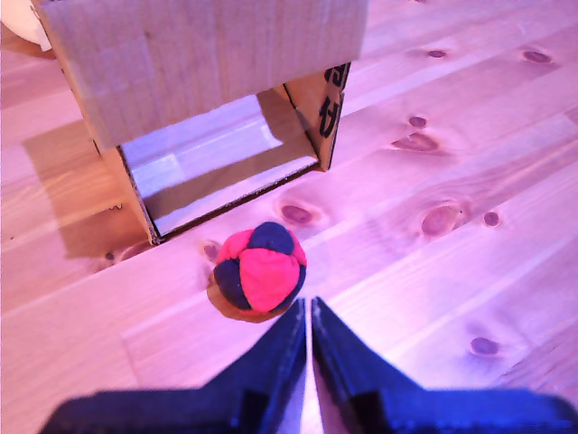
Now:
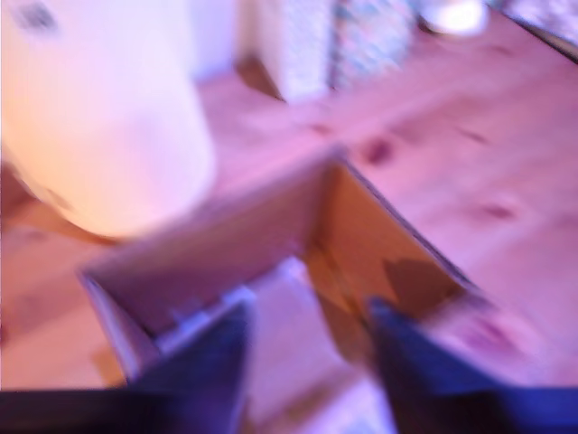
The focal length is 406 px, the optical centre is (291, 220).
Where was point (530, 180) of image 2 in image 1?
[485, 35]
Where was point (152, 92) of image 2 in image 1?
out of view
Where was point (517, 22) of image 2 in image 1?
out of view
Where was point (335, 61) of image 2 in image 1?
out of view
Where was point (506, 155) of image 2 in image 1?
[464, 15]
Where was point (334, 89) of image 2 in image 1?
out of view
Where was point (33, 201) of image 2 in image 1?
out of view
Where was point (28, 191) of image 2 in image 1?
out of view
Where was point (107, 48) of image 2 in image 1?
out of view
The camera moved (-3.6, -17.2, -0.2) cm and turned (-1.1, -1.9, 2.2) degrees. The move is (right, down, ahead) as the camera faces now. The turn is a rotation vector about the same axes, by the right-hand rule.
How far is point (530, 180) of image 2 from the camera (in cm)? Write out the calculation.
Match in image 1: (485, 35)
Lens distortion: small
Without the rotation = (485, 35) rotated by (1.1, 1.9, -2.2) degrees = (496, 15)
Disparity in y = 15 - 180 = -165 px
Pixels from centre = 15 - 220 = -205 px
Depth = (focal length × move down - pixels from centre × move ahead) / disparity = (406 × (-17.2) - (-205) × (-0.2)) / (-165) = (-6983.2 - 41) / (-165) = -7024.2 / (-165) = 42.6 cm
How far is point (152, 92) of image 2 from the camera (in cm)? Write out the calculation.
Match in image 1: out of view, so can't triangulate
Depth by eye ≈ 29.3 cm
